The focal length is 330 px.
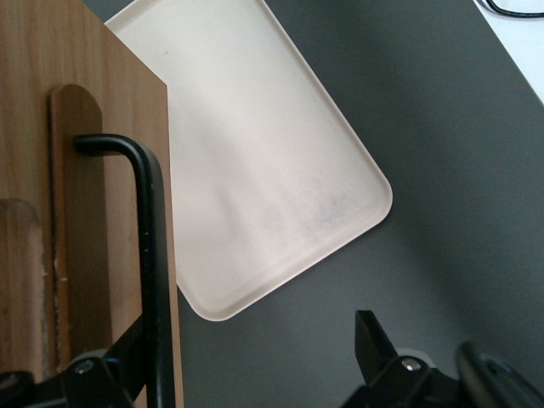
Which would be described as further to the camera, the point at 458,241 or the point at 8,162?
the point at 458,241

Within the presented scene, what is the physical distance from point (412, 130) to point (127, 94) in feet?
0.987

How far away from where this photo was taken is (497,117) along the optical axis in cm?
36.0

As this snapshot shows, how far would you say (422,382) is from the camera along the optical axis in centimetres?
8.8

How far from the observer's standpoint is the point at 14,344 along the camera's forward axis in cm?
11.2

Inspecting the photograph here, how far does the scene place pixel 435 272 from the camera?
36.7cm

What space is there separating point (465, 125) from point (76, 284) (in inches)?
15.46

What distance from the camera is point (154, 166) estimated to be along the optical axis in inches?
5.29

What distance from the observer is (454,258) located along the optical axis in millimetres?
365

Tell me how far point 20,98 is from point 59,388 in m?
0.099

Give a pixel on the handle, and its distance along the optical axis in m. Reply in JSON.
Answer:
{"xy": [153, 255], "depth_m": 0.125}

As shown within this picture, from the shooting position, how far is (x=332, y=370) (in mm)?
379

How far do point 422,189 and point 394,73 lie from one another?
0.136 m

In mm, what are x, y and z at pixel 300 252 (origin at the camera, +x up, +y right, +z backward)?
(-57, 28, -381)

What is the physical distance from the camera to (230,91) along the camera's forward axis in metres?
0.390

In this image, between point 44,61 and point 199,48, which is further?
point 199,48

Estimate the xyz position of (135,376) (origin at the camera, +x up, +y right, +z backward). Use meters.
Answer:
(-0.062, -0.050, -0.116)

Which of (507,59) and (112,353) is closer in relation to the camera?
(112,353)
